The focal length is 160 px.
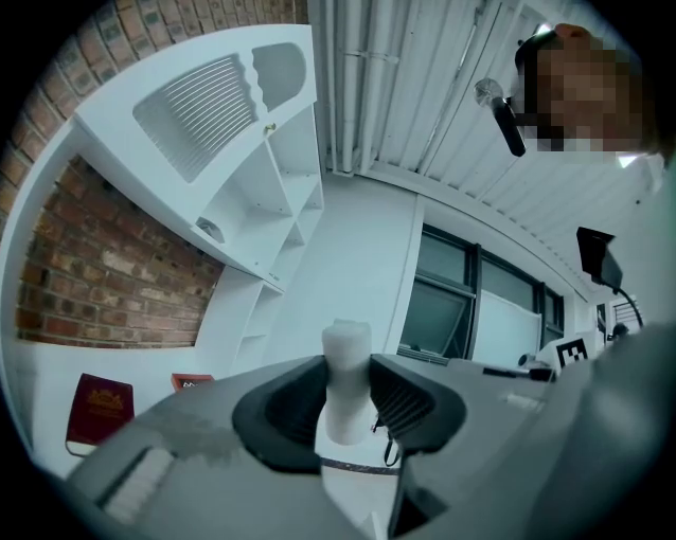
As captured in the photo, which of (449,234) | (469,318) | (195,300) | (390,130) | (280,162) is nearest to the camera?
(195,300)

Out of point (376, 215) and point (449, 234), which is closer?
point (376, 215)

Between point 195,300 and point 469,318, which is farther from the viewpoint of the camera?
point 469,318

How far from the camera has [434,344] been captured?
1.468 meters

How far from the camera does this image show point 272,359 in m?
1.021

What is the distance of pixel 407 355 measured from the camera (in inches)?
50.34

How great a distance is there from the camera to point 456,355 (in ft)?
4.425

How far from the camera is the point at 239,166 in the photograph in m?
0.474

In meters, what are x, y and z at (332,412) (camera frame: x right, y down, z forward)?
(-0.005, 0.112, 0.100)

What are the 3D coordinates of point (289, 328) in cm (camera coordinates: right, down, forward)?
(-35.2, 42.7, 109.7)

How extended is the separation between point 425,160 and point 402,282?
4.147 ft

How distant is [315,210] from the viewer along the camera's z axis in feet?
3.495

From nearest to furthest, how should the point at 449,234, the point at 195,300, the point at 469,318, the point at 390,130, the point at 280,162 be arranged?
the point at 195,300 < the point at 280,162 < the point at 390,130 < the point at 469,318 < the point at 449,234

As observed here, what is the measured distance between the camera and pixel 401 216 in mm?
1444

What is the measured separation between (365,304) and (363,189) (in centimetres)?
117.1

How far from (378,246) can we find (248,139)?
3.883ft

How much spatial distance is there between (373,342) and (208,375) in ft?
3.285

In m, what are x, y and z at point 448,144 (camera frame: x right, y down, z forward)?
(1.004, -1.165, 1.062)

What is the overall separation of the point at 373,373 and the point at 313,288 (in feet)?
3.684

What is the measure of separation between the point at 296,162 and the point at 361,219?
2.633ft

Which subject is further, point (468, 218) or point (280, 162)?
point (468, 218)

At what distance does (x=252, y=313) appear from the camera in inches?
33.33

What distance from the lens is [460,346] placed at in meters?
1.345
